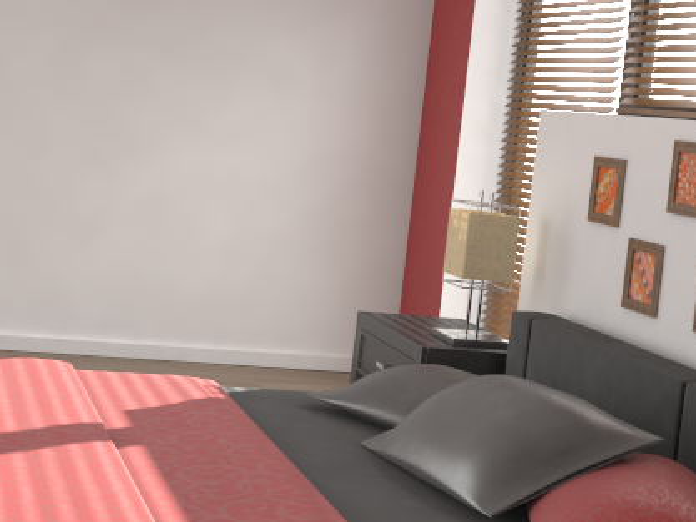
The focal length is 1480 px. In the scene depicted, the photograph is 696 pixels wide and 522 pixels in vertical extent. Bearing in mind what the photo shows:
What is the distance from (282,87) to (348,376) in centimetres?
126

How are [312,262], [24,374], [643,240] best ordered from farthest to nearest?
[312,262] > [643,240] > [24,374]

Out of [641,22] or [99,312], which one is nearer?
[641,22]

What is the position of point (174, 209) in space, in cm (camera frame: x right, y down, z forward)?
(-73, -22, 619)

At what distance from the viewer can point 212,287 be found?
6.28 metres

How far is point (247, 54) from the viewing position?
20.3ft

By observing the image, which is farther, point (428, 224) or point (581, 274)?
point (428, 224)

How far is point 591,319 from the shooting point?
4.51 meters

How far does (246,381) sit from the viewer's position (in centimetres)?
600

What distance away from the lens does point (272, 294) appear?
20.9 feet

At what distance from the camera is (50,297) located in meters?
6.10

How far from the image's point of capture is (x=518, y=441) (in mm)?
3161

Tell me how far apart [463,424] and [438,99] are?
3107 mm

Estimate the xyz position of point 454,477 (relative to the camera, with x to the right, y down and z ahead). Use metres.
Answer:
(0.23, 0.46, 3.20)

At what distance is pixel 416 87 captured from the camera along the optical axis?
253 inches

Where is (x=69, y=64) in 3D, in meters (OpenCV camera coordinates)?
(-1.14, -0.81, 6.00)

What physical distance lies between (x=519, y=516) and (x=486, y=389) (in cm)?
36

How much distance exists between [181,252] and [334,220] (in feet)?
2.23

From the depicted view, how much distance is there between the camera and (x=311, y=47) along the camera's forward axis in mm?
6268

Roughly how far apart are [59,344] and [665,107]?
2709 mm

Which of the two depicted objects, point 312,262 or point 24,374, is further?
point 312,262

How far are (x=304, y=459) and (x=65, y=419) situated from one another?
1.82 feet

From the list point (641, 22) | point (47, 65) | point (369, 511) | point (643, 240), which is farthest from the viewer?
point (47, 65)
